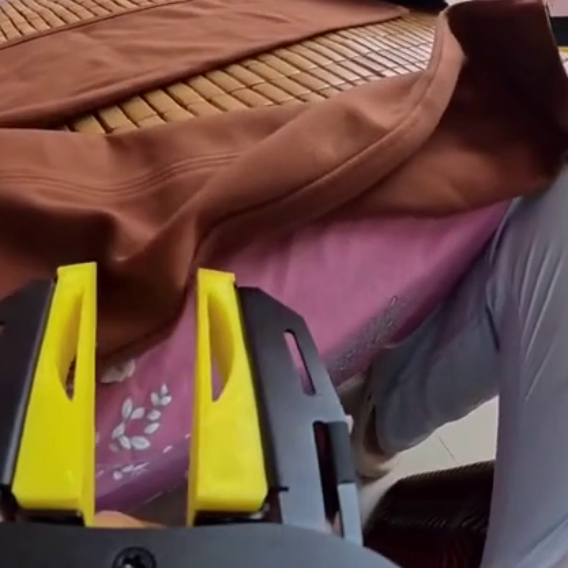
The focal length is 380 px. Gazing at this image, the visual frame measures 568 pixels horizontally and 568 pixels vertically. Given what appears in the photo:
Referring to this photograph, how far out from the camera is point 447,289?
50.4cm

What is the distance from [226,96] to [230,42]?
15.0cm

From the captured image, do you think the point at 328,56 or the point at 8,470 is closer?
the point at 8,470

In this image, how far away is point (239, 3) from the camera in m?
0.57

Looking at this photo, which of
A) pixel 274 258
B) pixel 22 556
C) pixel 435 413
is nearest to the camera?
pixel 22 556

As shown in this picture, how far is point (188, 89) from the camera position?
14.19 inches

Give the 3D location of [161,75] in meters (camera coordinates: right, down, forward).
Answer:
(-0.117, -0.223, 0.357)

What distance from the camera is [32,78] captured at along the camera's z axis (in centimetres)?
34.7

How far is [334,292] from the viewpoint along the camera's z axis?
27.8cm

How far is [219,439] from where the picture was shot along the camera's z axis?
73 millimetres

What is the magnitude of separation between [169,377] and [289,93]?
31.4 centimetres

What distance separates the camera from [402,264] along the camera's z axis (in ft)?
1.03

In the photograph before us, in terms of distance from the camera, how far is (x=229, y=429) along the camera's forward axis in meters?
0.08

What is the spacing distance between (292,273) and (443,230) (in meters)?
0.17

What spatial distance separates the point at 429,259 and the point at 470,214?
7.8 cm

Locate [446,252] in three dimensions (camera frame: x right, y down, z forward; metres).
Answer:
(0.152, -0.027, 0.352)

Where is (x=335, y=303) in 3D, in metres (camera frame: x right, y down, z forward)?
(0.037, 0.013, 0.277)

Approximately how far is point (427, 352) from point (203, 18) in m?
0.62

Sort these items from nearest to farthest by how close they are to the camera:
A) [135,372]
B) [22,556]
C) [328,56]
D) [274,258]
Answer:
[22,556]
[135,372]
[274,258]
[328,56]

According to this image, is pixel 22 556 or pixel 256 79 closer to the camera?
pixel 22 556

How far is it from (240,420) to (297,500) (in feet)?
0.07

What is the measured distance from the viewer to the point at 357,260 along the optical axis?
292mm

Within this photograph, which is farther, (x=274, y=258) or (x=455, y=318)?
(x=455, y=318)
